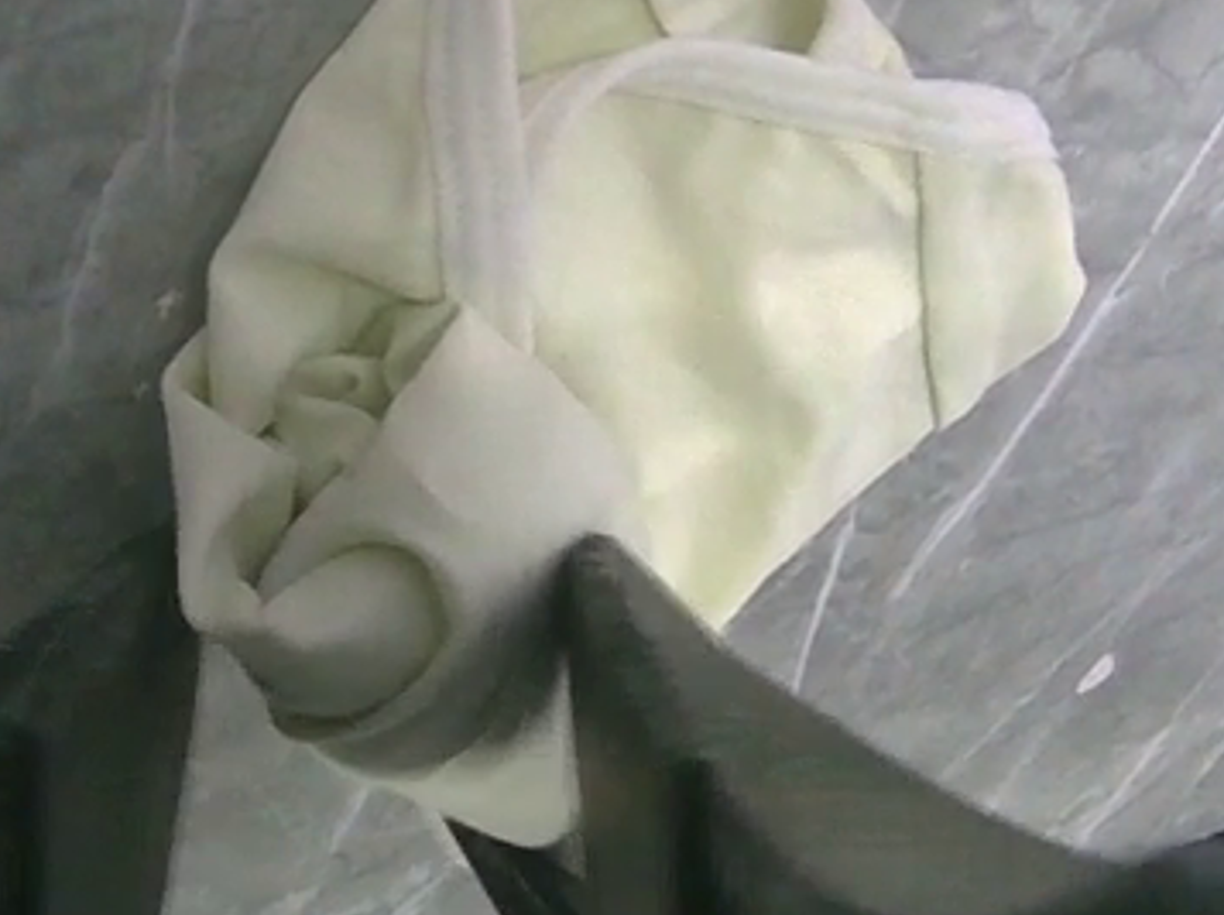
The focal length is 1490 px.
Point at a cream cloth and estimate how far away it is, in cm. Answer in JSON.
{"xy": [639, 258], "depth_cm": 15.6}
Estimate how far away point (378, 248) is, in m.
0.13
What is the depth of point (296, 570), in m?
0.13
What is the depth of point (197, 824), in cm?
17.6
